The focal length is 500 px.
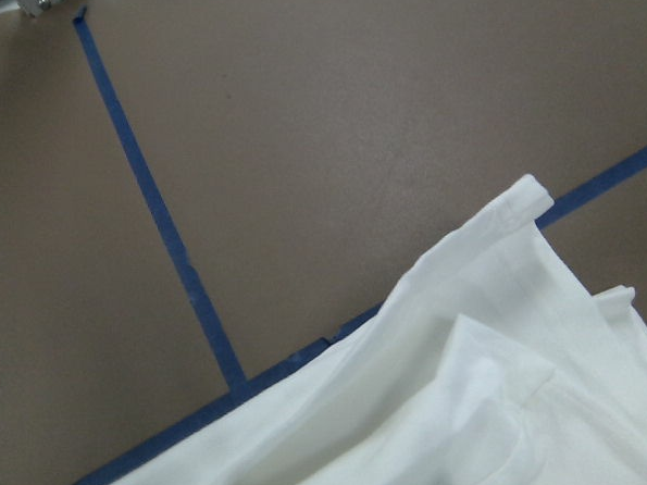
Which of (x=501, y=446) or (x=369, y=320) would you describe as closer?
(x=501, y=446)

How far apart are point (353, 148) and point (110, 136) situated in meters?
0.171

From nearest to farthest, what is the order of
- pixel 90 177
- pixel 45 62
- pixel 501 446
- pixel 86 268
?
pixel 501 446 < pixel 86 268 < pixel 90 177 < pixel 45 62

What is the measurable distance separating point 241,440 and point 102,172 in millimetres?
201

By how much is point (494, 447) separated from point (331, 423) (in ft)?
0.232

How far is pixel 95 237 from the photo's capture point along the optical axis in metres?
0.309

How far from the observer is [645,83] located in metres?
0.281

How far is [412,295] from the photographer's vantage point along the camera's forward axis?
0.248 m

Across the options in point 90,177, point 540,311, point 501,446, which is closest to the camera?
point 501,446

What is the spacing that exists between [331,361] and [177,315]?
0.090 meters

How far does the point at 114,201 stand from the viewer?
31.9cm

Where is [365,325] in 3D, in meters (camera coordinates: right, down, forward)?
(0.021, 0.041, 0.245)

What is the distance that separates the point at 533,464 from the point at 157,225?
9.20 inches

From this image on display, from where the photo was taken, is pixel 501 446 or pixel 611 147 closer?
pixel 501 446

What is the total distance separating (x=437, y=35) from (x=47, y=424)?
1.059 feet

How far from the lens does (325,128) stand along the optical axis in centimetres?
31.2

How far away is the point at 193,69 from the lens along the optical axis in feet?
1.185

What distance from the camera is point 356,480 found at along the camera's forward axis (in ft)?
0.704

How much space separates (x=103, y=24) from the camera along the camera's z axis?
1.333 ft

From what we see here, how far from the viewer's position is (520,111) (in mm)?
289

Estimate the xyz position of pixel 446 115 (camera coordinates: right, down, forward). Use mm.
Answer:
(73, -75, 298)

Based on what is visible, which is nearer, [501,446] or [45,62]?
[501,446]

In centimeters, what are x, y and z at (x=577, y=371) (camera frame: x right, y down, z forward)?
(11.1, 5.6, 21.6)
